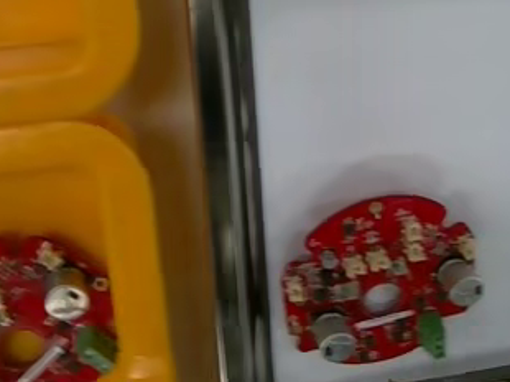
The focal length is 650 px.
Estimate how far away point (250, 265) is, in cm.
28.2
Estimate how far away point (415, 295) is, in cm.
30.0
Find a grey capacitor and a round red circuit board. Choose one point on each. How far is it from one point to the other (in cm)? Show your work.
Grey capacitor: pixel (334, 336), depth: about 28.0 cm
Round red circuit board: pixel (380, 277), depth: about 29.1 cm
Difference in the image plane: about 3.2 cm
Depth difference = 29.1 - 28.0 = 1.1 cm
Total distance = sqrt(difference in the image plane^2 + depth difference^2) = sqrt(3.2^2 + 1.1^2) = 3.4 cm
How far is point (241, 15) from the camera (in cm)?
26.7
